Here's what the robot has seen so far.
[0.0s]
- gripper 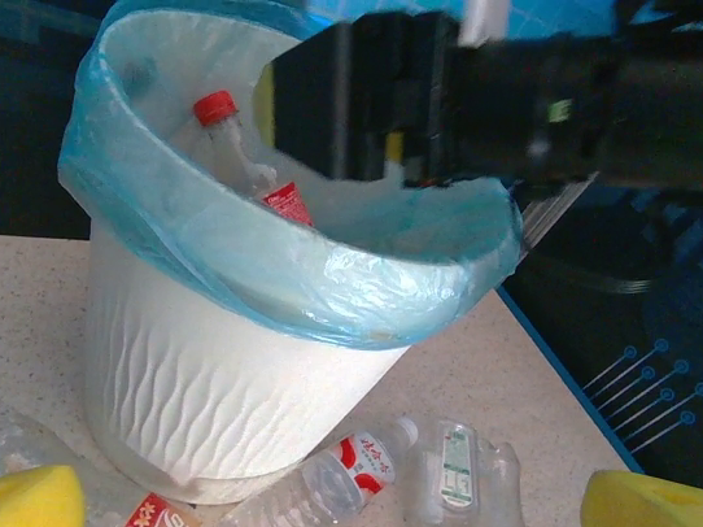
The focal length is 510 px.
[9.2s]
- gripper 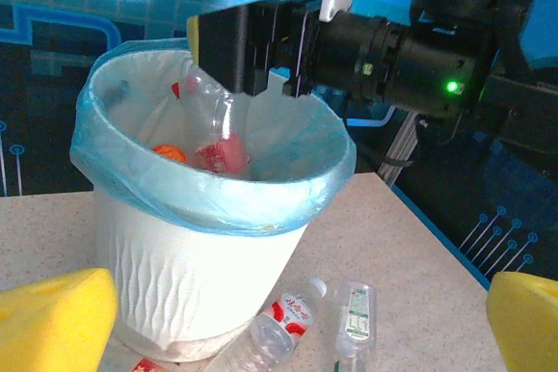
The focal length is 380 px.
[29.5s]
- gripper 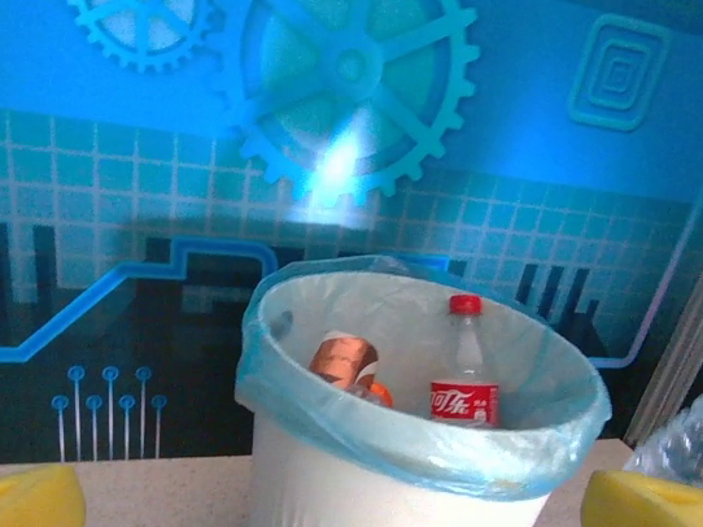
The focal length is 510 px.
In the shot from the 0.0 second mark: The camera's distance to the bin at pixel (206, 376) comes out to 28.9 cm.
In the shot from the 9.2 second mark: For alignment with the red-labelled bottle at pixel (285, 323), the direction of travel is left.
